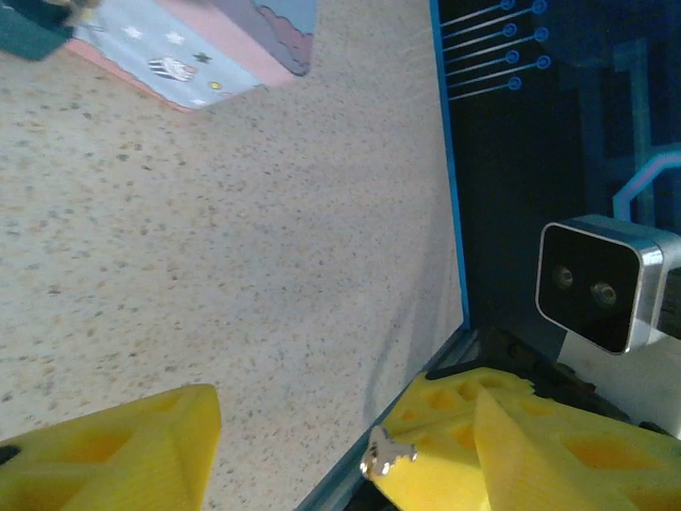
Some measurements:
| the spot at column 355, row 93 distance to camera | 37.4 cm |
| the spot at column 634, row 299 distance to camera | 13.2 cm |
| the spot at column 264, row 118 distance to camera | 26.9 cm |
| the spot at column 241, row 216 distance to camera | 24.7 cm |
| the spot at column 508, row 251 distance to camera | 62.8 cm |
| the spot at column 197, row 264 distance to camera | 21.8 cm |
